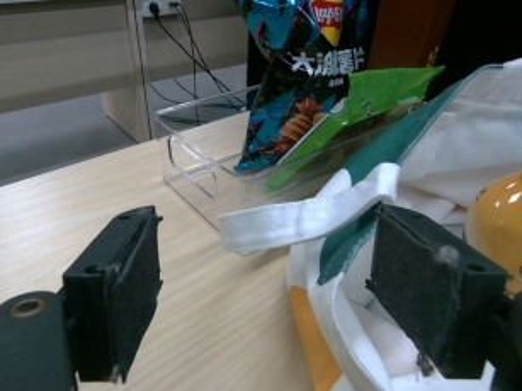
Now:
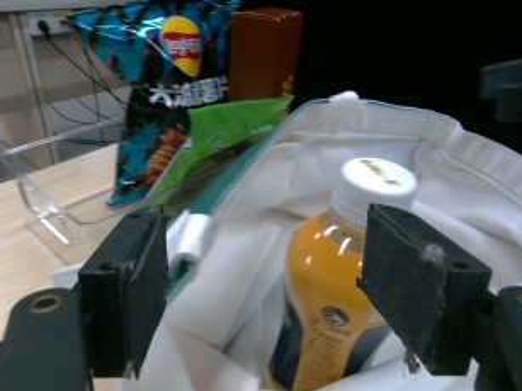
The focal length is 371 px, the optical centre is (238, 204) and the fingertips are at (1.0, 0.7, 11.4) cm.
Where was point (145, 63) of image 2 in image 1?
[291, 31]
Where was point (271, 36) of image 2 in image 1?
[427, 3]
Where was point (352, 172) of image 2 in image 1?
out of view
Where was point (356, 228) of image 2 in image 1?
out of view
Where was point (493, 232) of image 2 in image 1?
out of view
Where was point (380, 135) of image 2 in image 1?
out of view
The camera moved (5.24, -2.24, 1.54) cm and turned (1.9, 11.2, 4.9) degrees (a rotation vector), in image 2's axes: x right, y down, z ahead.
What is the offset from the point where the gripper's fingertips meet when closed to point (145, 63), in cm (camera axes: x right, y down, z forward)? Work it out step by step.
Match in image 1: (291, 31)
Lens distortion: small
Without the rotation = (291, 31) rotated by (-1.9, -11.2, -4.9) degrees = (204, 46)
Parallax in x = 204 - 145 = 59 px
Pixels from centre = 204 - 238 = -34 px
Depth = (focal length * move right - pixels from centre * move ahead) / parallax = (371 * 5.24 - (-34) * 1.54) / 59 = (1944.04 - (-52.36)) / 59 = 1996.4 / 59 = 33.8 cm
Right of the camera = (x - centre x) * depth / focal length = (145 - 238) * 33.8 / 371 = -8.5 cm
Down from the camera = (y - centre y) * depth / focal length = (63 - 204) * 33.8 / 371 = -12.8 cm
Offset = (right, down, depth) - fingertips = (-8.5, -12.8, 33.8) - (1.0, 0.7, 11.4) = (-9.5, -13.5, 22.4) cm
Would closing now pinch that exact spot? no
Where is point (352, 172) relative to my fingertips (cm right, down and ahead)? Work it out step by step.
Match in image 1: out of view, so can't triangulate
Estimated depth ~ 14.7 cm
Right of the camera = (x - centre x) * depth / focal length = (352 - 238) * 14.7 / 371 = 4.5 cm
Down from the camera = (y - centre y) * depth / focal length = (172 - 204) * 14.7 / 371 = -1.3 cm
Offset = (right, down, depth) - fingertips = (4.5, -1.3, 14.7) - (1.0, 0.7, 11.4) = (3.5, -2.0, 3.3) cm
Would closing now pinch that exact spot? no
